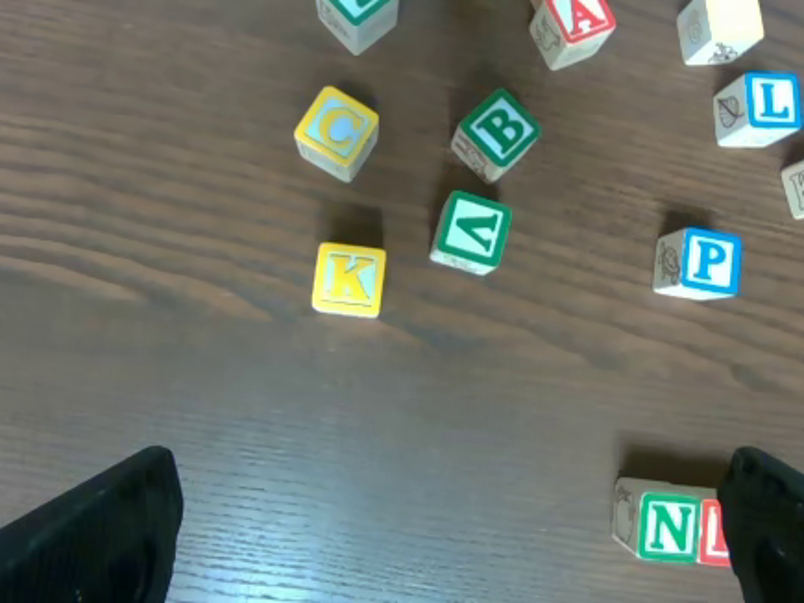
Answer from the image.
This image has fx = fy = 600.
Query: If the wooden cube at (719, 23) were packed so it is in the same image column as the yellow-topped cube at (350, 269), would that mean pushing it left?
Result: yes
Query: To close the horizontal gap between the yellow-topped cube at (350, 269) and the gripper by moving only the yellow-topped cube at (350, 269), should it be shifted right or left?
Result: right
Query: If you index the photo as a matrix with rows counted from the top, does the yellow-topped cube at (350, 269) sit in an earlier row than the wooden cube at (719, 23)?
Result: no
